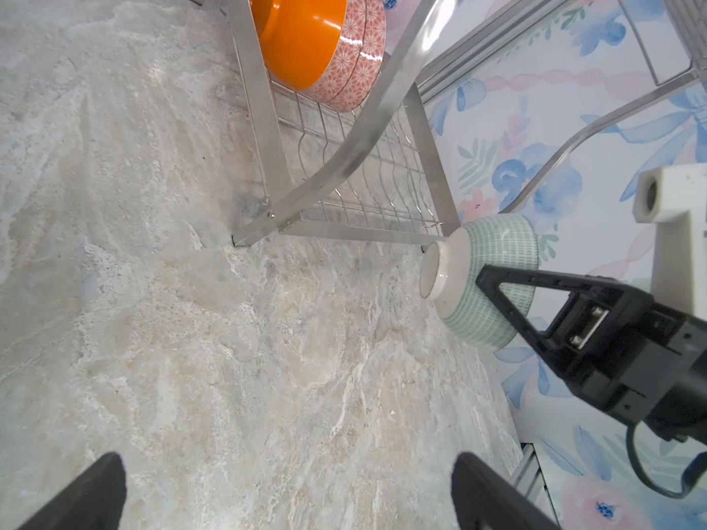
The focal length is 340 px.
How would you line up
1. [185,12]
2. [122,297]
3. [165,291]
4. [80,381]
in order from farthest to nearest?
[185,12], [165,291], [122,297], [80,381]

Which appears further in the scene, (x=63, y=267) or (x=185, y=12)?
(x=185, y=12)

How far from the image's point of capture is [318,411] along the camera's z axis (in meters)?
0.33

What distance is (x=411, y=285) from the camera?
1.790 feet

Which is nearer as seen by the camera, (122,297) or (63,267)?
(63,267)

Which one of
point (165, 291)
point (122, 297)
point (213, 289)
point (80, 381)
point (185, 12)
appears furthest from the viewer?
point (185, 12)

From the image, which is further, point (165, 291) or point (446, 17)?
point (165, 291)

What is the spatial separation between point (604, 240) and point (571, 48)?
331 millimetres

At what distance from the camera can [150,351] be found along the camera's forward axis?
21.7 centimetres

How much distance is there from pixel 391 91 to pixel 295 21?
0.16m

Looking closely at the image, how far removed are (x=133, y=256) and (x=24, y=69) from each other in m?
0.14

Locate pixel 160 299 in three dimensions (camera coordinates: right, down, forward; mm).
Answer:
(-145, 24, 233)

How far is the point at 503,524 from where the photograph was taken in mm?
77

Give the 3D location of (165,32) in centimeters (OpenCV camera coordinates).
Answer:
(-18.3, -21.1, 30.9)

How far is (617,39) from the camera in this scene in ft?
2.21

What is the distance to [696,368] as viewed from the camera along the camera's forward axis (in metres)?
0.23

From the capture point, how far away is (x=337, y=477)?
32.0 centimetres

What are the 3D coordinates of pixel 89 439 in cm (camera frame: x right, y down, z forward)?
(-15.7, 9.8, 17.6)

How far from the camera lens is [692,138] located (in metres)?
0.63

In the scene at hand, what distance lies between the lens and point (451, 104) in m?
0.83

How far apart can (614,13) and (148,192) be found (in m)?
0.80

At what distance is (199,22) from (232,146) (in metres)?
0.14

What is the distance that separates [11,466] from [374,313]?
14.26 inches
